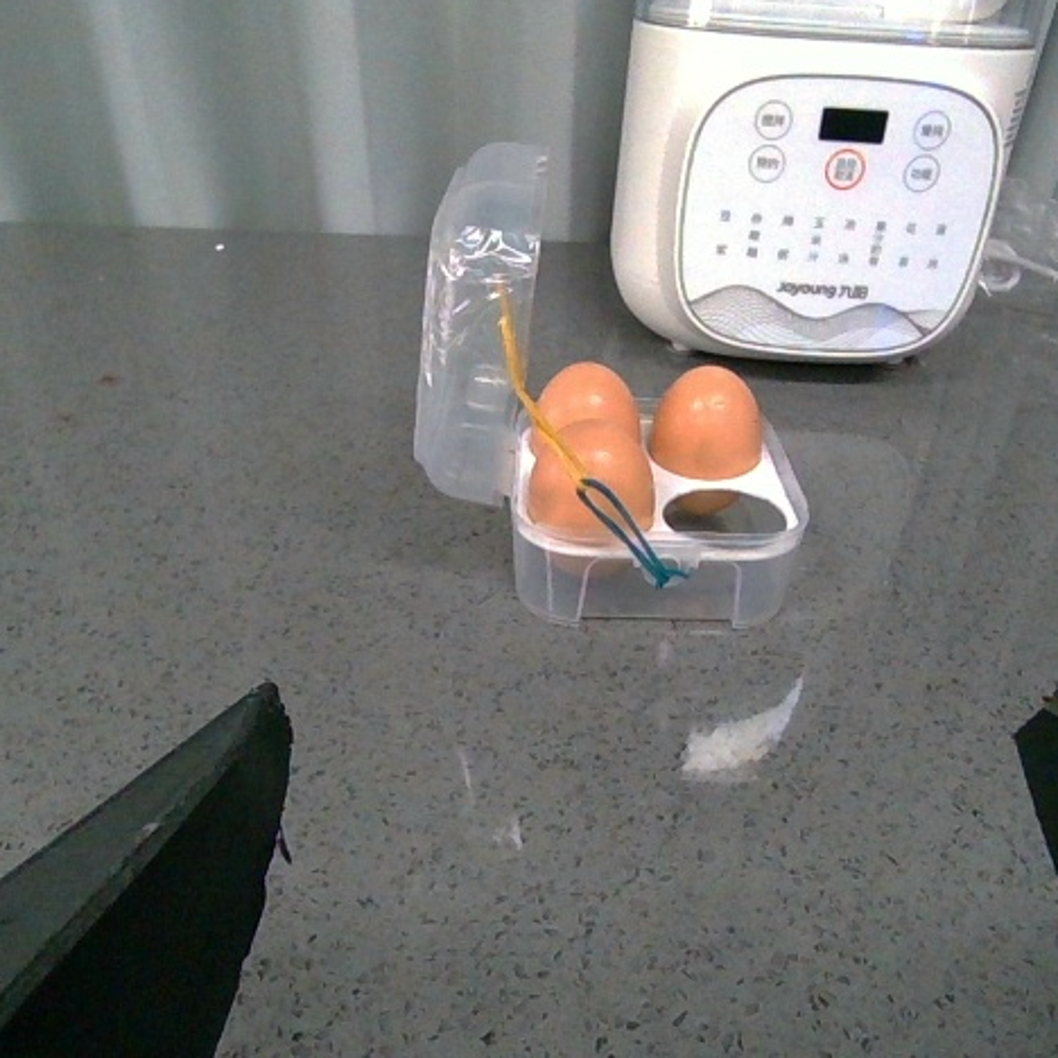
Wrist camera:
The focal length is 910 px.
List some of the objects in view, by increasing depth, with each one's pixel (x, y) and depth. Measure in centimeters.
- brown egg: [609, 455]; 29.2 cm
- clear plastic egg container: [733, 543]; 29.3 cm
- brown egg: [706, 426]; 32.5 cm
- brown egg: [584, 389]; 32.8 cm

